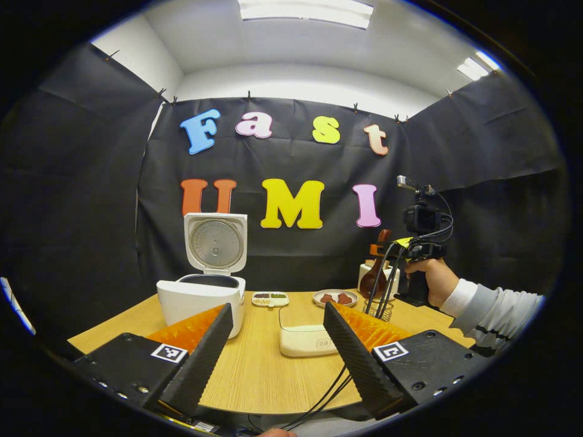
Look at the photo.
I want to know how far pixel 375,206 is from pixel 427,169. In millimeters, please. 542
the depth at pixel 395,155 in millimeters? 1144
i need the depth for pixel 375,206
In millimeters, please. 1097
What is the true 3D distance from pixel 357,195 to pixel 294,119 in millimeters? 678
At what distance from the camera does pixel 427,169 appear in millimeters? 1065
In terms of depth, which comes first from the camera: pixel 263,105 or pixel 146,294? pixel 146,294
